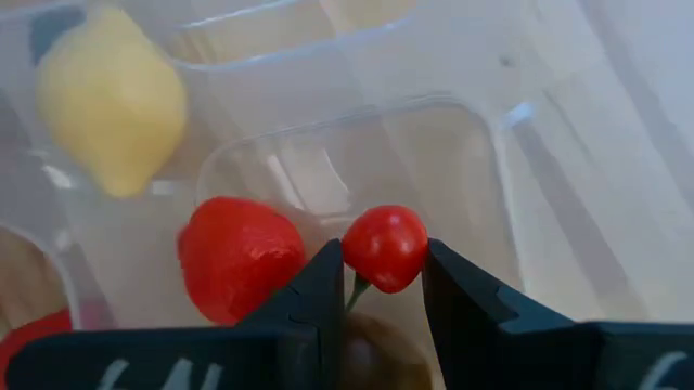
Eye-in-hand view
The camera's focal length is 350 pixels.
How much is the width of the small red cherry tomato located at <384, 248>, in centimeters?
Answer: roughly 2.3 centimeters
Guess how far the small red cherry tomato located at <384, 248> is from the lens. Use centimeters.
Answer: The depth is 9.5 centimeters.
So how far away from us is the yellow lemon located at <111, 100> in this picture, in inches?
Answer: Its depth is about 4.2 inches.
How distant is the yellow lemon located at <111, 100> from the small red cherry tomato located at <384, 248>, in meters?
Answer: Looks like 0.093 meters.
